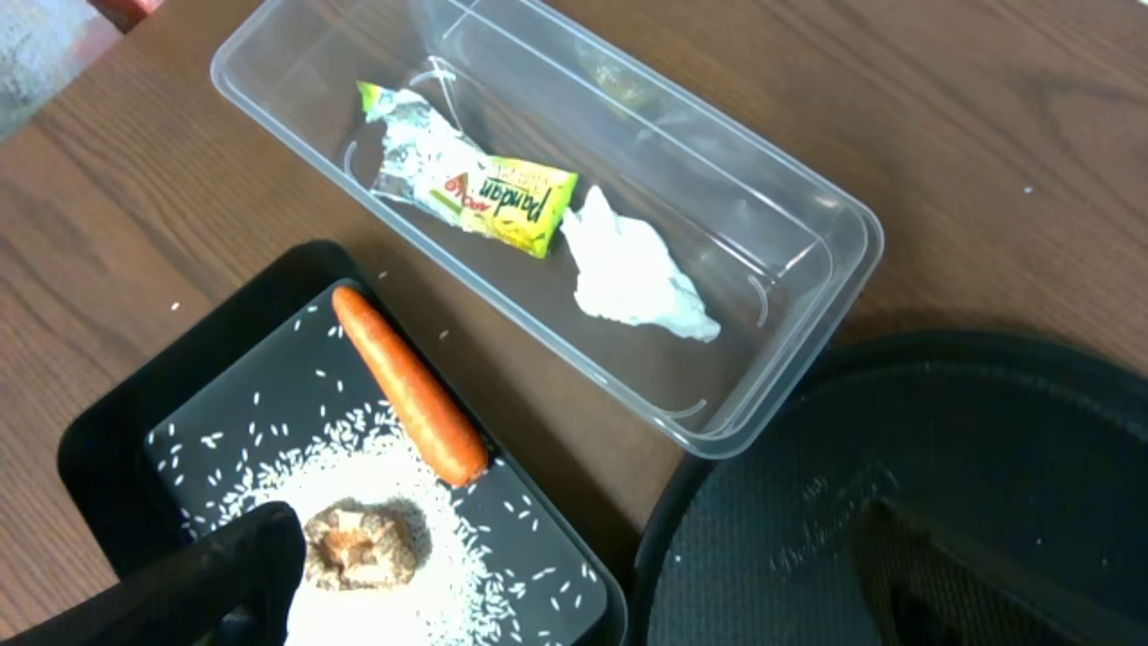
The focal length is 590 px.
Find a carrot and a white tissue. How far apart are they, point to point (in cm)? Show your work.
Carrot: at (452, 449), depth ≈ 30.8 cm
White tissue: at (635, 289), depth ≈ 31.5 cm
Gap across the image ≈ 12.9 cm
Depth gap = 31.5 − 30.8 = 0.7 cm
Straight-line distance = √(gap across the image² + depth gap²) = √(12.9² + 0.7²) = 12.9 cm
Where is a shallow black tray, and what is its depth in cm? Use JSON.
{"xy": [130, 505], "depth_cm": 32.3}
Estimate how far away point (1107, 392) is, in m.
0.307
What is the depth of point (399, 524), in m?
0.302
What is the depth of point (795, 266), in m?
0.324
